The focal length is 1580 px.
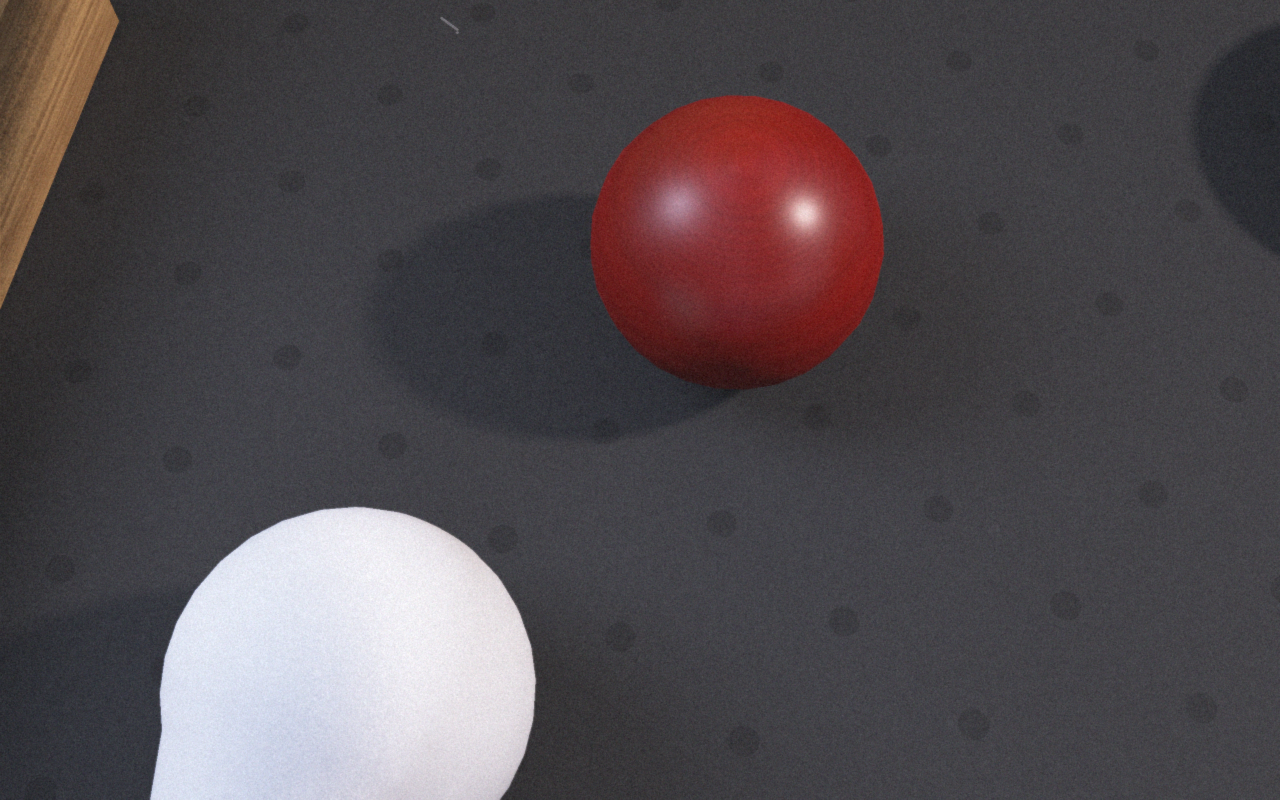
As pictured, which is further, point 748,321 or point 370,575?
point 748,321

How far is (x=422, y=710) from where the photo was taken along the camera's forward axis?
0.181 meters

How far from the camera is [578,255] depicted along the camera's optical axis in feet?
0.837

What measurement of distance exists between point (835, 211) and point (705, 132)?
0.021 metres

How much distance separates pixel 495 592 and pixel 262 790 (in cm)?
3.7

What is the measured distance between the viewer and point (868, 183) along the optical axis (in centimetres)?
22.4

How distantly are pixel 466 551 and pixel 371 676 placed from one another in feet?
0.082

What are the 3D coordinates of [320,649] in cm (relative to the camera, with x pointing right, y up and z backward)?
(-3.6, -2.8, -17.9)

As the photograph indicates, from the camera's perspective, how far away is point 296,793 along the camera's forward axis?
0.178m

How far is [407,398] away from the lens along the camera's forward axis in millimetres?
244

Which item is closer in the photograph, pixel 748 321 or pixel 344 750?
pixel 344 750

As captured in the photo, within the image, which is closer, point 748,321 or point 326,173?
point 748,321

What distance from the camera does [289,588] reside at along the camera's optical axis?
184 millimetres

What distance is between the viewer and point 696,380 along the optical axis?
0.747ft

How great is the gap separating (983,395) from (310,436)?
104 millimetres

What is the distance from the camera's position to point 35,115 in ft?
0.821

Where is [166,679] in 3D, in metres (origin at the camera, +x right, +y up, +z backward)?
(-0.057, -0.034, -0.190)
